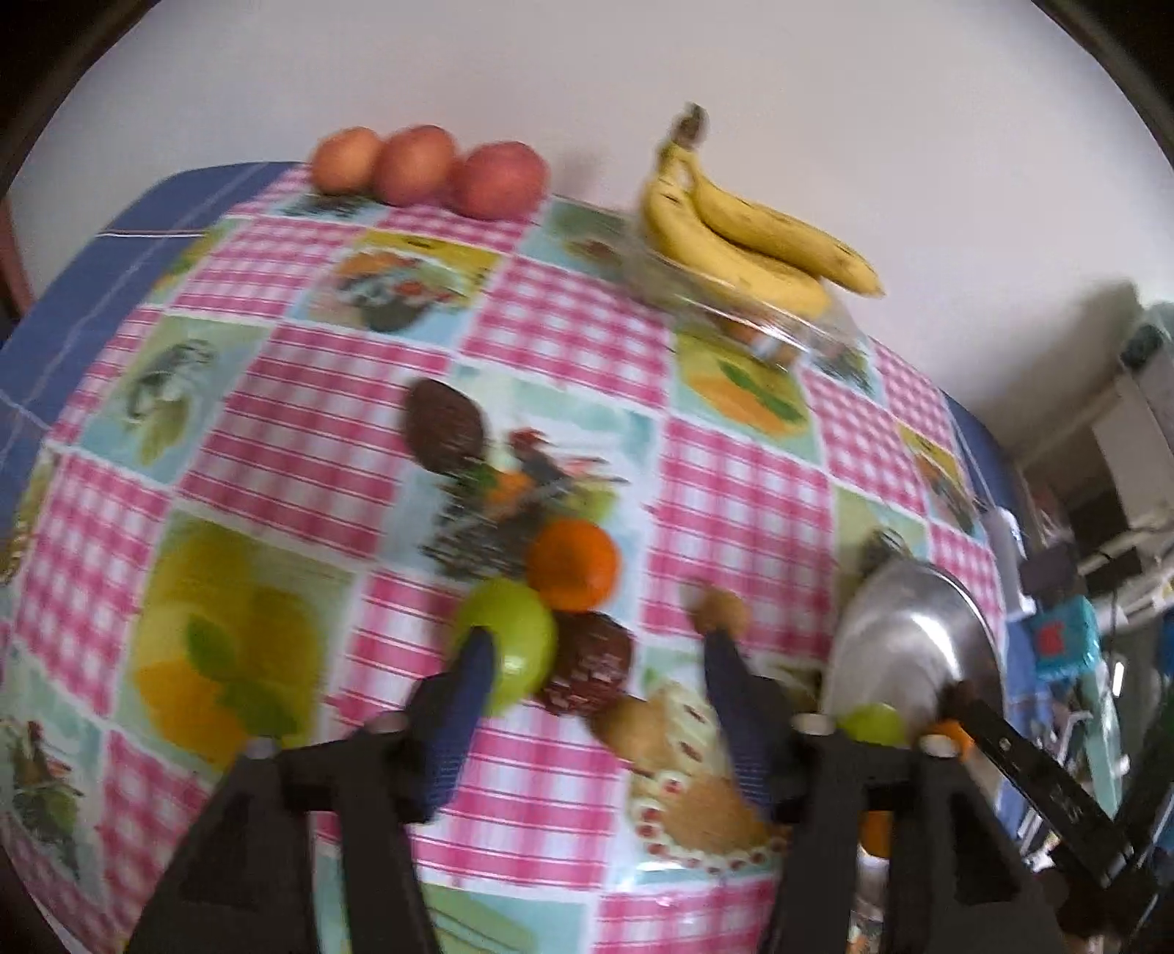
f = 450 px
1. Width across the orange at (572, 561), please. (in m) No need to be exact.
About 0.04 meters
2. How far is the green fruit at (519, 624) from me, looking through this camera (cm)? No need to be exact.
About 15 centimeters
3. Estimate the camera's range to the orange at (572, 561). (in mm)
About 173 millimeters
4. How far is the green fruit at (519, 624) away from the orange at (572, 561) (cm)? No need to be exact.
About 3 centimeters
